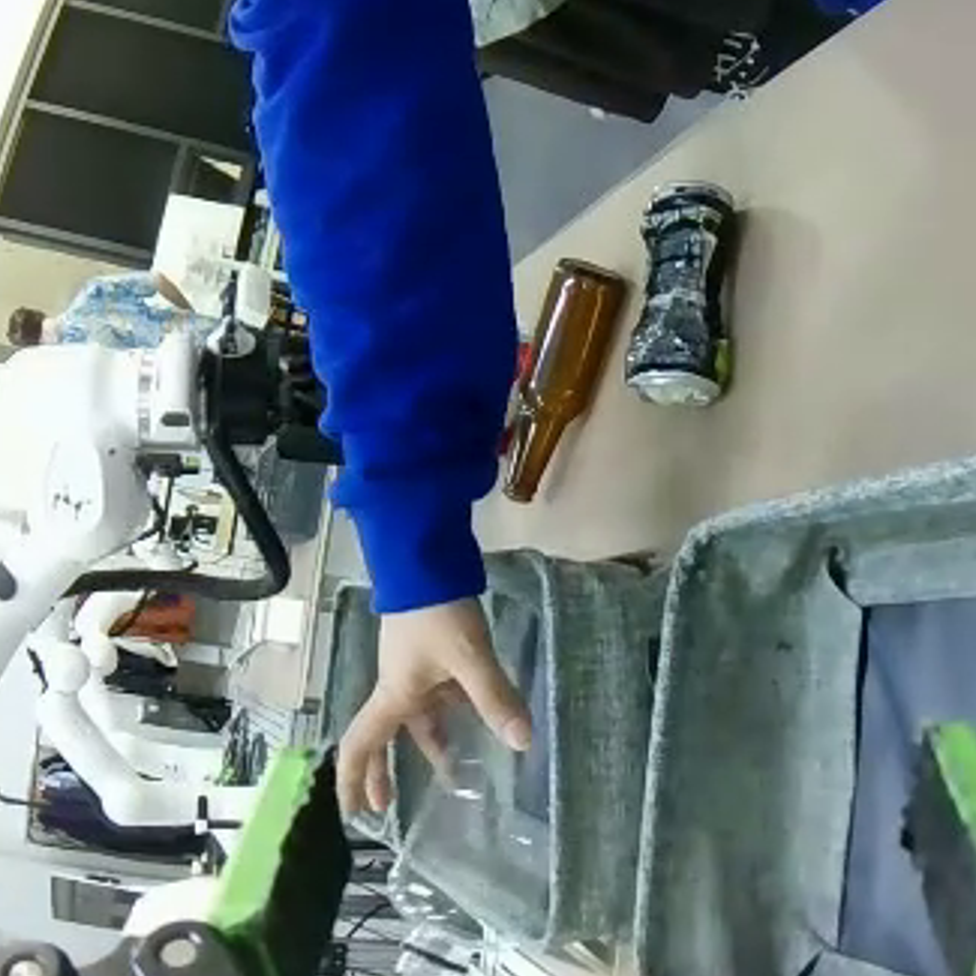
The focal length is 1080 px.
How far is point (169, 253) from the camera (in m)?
4.979
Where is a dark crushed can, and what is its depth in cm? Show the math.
Location: (686, 292)
Opposite edges: (676, 403), (690, 184)
Size in the image = √((690 − 676)² + (403 − 184)²) = 219 px
Physical size ≈ 13.5 cm
Distance = focal length × physical size / size in the image = 1080 × 13.5 / 219 = 66.6 cm
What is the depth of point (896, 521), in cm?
42.7
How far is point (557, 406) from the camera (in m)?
0.828
